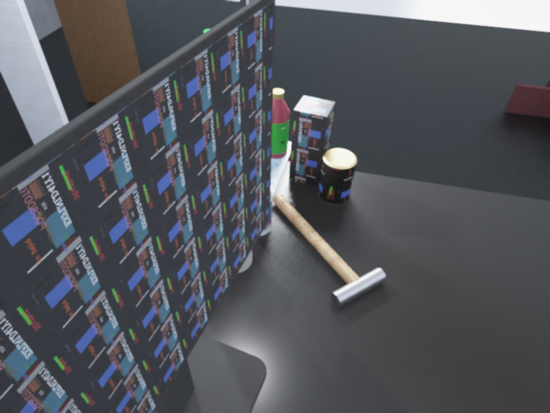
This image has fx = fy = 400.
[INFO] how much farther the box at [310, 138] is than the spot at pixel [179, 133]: 21.3 inches
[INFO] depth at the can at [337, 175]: 33.7 inches
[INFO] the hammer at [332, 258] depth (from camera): 30.3 inches
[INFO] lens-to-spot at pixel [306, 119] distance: 33.5 inches
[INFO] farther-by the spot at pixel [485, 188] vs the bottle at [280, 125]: 56.5 inches
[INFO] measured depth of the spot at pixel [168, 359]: 17.6 inches
